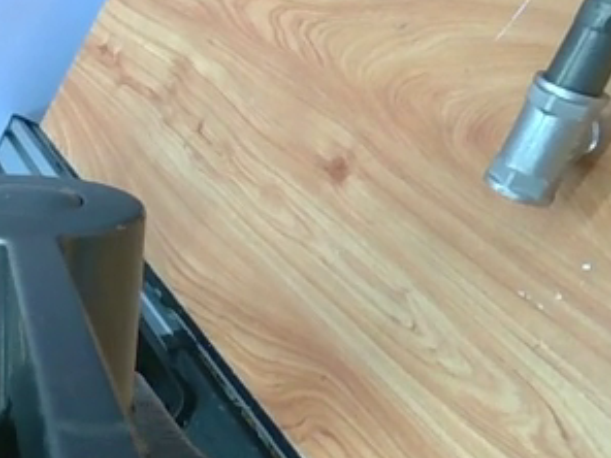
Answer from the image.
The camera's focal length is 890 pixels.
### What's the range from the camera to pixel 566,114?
0.344 metres

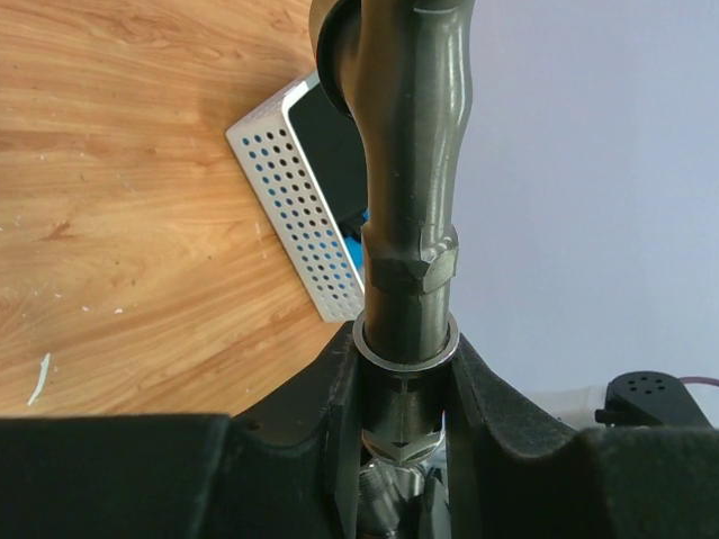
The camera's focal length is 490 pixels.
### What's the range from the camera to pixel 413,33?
0.072 metres

